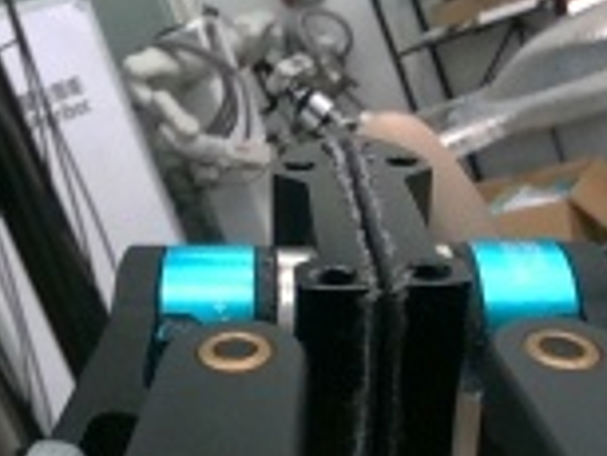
The z-distance from the camera to the spot at pixel (212, 41) is 3.0m.
In the comparison between the spot at pixel (5, 77) and the spot at pixel (184, 61), the closer to the camera is the spot at pixel (5, 77).
Along the camera's viewing axis, the spot at pixel (212, 65) is 3.0m out.
A straight line from the spot at pixel (303, 116) to the spot at pixel (184, 61) would be 0.5m long.
The camera sees the spot at pixel (29, 180) at a depth of 1.4m.
In camera coordinates, the spot at pixel (303, 116) has a depth of 3.1m.
The direct distance between the spot at pixel (406, 33) and the spot at pixel (29, 180) works out to 2.1m.
The camera sees the spot at pixel (406, 33) at a depth of 3.2m.
